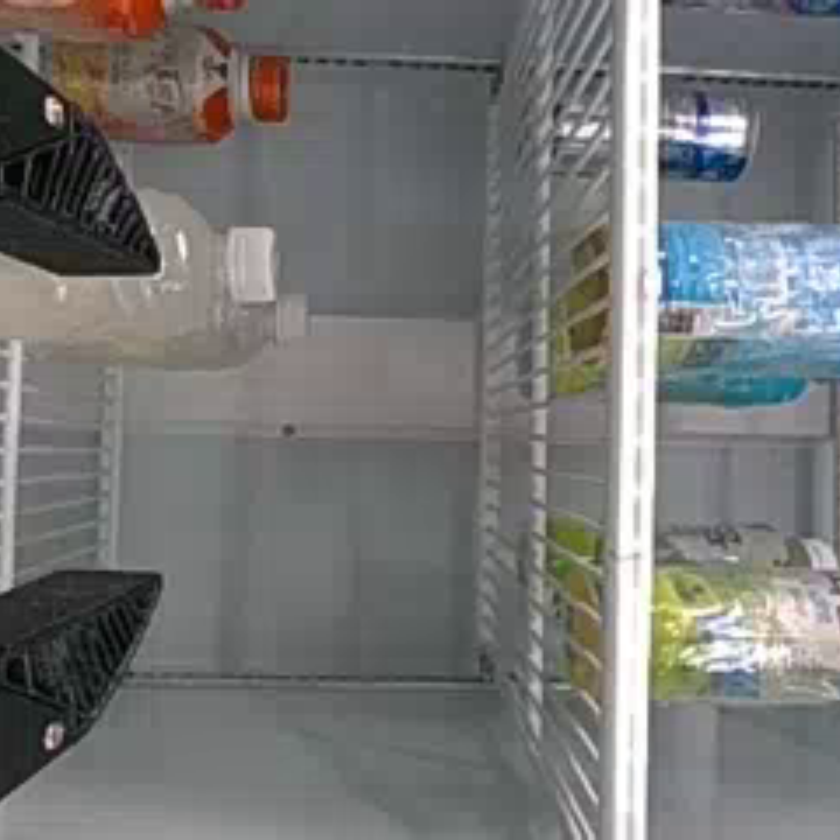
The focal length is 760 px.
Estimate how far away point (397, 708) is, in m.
0.506
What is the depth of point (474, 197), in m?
0.595
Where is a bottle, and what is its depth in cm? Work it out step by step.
Pixel: (771, 638)
Edges: (833, 572), (833, 701)
Apparent span = 701 − 572 = 129 px
Real span ≈ 5.2 cm
Depth = focal length × real span / apparent span = 760 × 5.2 / 129 = 30.6 cm
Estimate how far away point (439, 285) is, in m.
0.591
